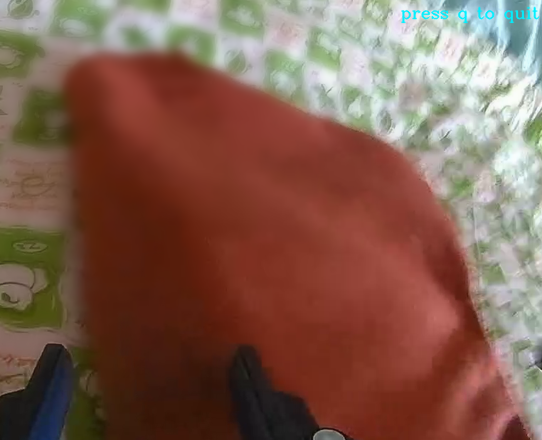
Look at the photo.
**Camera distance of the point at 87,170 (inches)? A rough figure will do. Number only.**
7

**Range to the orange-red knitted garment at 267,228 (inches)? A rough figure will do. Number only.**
7

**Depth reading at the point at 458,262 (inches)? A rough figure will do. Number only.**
10

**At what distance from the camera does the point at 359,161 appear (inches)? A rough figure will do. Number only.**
10

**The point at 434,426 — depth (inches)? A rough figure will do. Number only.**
7

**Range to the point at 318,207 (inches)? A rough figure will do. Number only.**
9

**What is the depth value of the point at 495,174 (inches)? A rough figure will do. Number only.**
18

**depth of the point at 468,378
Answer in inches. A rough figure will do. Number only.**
8

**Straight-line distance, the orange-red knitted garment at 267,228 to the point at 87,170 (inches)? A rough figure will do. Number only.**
3

